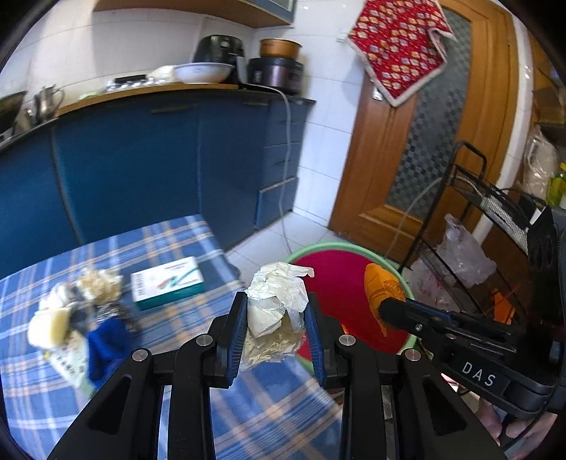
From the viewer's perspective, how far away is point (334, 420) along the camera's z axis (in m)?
0.15

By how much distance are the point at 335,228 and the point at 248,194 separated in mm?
615

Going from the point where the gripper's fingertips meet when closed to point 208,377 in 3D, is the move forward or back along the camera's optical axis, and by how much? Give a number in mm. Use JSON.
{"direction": "back", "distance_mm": 68}

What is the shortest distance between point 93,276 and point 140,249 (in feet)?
0.35

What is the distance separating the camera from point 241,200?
40.30 inches

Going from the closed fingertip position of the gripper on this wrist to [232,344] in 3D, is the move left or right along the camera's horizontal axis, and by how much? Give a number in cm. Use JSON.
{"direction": "left", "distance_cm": 1.8}

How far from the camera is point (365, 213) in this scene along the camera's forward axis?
119.6 centimetres

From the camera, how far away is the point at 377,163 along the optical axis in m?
1.02

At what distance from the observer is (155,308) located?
0.739 ft

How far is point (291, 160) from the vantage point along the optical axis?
123.3cm

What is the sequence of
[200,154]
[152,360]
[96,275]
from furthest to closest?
[200,154] → [96,275] → [152,360]

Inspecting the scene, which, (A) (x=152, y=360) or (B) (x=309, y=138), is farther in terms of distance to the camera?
(B) (x=309, y=138)

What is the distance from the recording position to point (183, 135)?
58.9 cm

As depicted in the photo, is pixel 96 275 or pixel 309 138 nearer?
pixel 96 275

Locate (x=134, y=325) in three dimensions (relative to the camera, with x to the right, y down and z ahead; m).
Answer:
(-0.149, 0.087, 0.179)

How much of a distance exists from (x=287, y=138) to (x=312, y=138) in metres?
0.21

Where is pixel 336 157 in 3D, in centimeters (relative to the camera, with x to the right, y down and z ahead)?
(34.3, -49.8, 119.6)

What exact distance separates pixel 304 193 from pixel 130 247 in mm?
1256

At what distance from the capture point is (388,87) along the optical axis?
2.402ft

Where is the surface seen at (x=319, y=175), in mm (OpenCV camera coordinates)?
(259, -416, 1311)

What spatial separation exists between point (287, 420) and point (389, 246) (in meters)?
1.24

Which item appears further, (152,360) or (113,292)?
(113,292)

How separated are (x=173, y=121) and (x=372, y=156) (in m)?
0.94

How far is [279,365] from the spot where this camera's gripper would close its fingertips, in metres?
0.11

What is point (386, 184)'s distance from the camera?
1050 mm

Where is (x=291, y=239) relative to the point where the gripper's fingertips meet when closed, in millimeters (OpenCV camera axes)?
(77, -50, 1169)

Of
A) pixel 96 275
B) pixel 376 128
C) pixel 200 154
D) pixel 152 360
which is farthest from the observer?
pixel 376 128
